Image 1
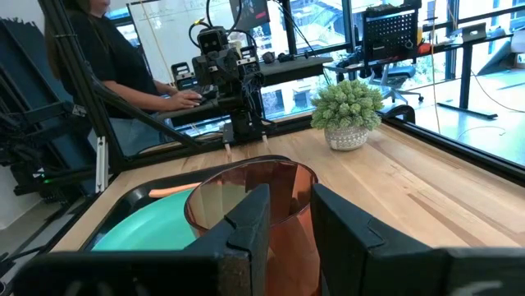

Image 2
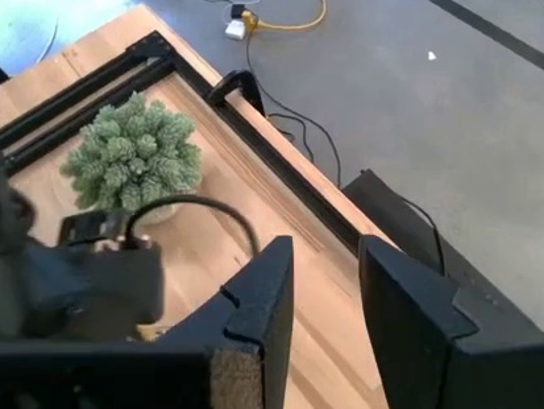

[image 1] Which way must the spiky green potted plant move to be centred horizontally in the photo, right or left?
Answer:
left
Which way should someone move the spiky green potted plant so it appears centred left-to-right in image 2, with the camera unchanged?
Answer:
right
